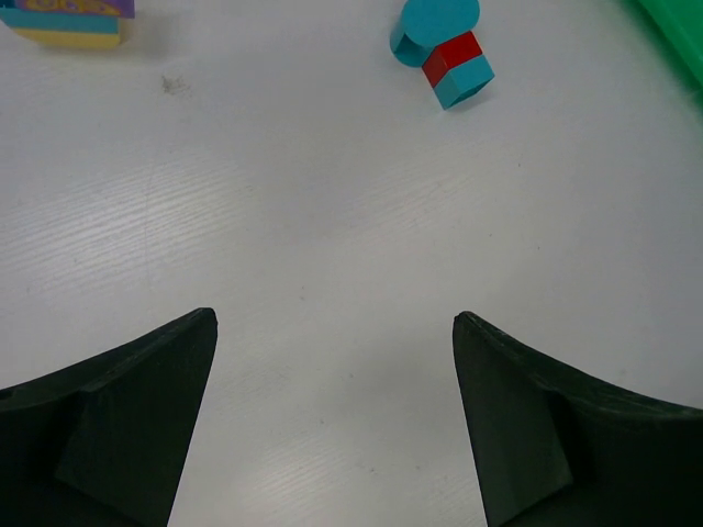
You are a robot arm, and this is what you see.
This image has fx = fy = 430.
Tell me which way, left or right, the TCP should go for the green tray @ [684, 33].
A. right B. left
A
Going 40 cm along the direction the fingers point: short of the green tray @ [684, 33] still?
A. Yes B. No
B
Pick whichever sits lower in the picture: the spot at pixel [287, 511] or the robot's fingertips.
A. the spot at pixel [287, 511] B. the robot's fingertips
A
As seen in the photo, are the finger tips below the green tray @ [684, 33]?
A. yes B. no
A
